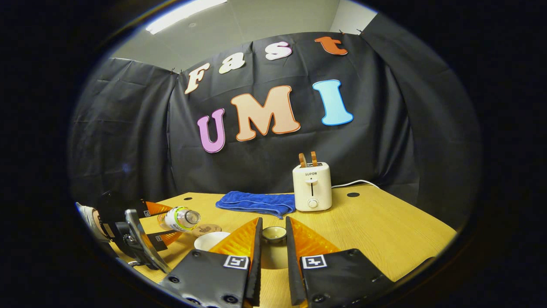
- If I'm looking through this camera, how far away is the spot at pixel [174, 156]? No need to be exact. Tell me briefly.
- That's 108 cm.
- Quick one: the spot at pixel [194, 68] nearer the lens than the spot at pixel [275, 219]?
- nope
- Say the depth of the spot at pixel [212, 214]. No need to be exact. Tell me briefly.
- The depth is 48 cm.
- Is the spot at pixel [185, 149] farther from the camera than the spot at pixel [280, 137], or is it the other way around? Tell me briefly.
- The spot at pixel [185, 149] is farther.
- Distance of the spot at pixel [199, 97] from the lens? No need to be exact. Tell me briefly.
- Looks like 106 cm.
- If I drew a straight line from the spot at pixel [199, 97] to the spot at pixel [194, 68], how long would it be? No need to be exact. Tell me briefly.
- Straight line: 73 cm.
